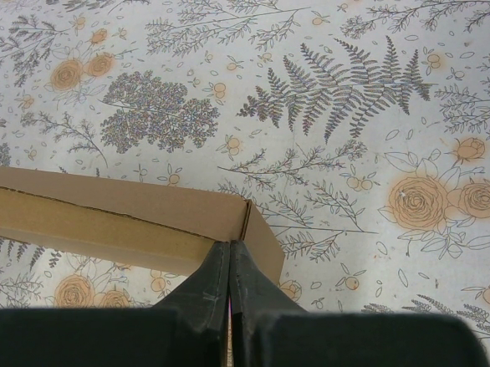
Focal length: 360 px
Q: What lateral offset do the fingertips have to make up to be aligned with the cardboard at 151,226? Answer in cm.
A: Left by 3.5cm
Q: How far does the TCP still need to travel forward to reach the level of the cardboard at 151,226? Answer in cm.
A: Around 1.4cm
